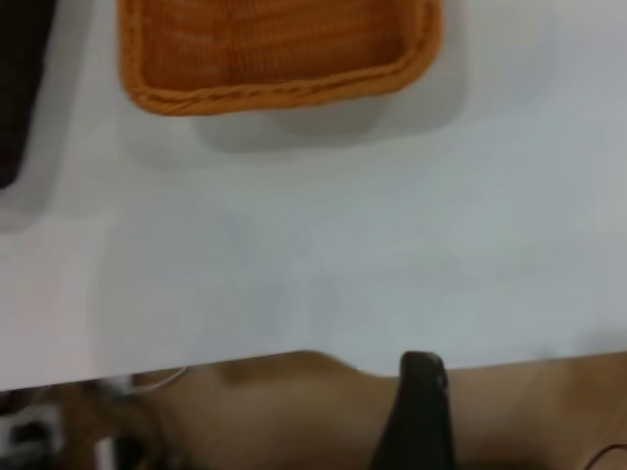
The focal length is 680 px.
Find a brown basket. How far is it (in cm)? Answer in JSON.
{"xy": [273, 21], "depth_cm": 50.3}
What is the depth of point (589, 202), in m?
0.43
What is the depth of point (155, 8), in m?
0.47
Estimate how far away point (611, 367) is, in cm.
115.6
